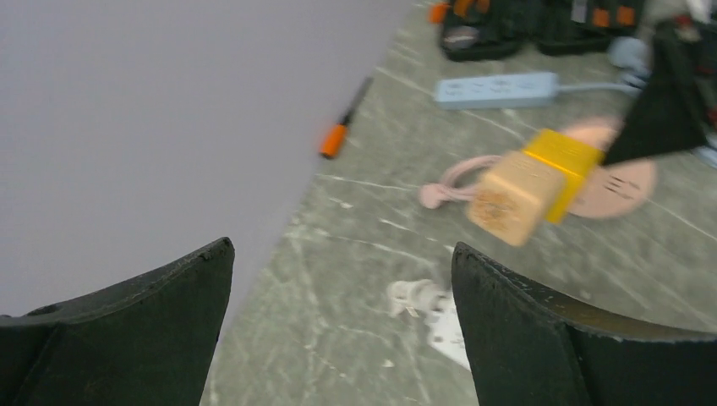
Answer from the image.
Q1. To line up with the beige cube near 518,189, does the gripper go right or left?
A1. right

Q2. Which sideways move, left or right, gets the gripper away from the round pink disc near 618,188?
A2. left

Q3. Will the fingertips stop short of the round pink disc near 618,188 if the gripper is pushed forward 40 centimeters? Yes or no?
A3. No.

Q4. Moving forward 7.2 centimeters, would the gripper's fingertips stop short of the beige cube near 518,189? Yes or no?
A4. Yes.

